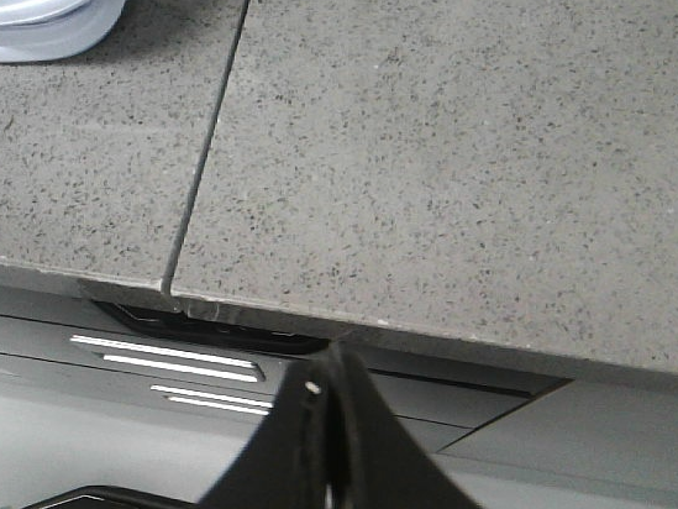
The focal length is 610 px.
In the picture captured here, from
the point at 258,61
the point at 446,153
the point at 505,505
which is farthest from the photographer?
the point at 505,505

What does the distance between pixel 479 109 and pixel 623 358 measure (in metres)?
0.134

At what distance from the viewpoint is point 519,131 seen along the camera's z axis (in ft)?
0.992

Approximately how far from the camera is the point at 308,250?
27.8 centimetres

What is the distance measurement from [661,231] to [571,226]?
0.130 ft

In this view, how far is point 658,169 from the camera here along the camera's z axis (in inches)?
11.60

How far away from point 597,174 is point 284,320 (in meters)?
0.162

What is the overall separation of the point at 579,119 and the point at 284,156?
0.147 m

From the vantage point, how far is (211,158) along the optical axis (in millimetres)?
296

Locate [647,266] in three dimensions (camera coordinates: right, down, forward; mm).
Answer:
(136, 5, 276)

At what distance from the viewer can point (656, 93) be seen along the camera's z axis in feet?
1.022

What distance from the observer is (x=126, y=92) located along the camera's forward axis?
31.0 centimetres

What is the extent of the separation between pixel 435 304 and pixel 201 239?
110mm

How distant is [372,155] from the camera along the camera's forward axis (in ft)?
0.974

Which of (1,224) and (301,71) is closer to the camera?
(1,224)

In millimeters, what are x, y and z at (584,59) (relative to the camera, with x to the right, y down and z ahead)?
(126, -100, 319)

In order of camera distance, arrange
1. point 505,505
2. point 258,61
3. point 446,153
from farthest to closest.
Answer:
point 505,505
point 258,61
point 446,153

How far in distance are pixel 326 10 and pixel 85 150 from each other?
14.8 centimetres

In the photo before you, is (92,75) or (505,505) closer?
(92,75)

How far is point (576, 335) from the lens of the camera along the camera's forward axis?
0.865 feet

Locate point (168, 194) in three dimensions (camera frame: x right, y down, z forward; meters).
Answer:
(-0.082, -0.029, 0.288)

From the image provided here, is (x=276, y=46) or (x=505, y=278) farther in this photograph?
(x=276, y=46)

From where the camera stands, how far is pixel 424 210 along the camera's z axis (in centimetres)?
28.6
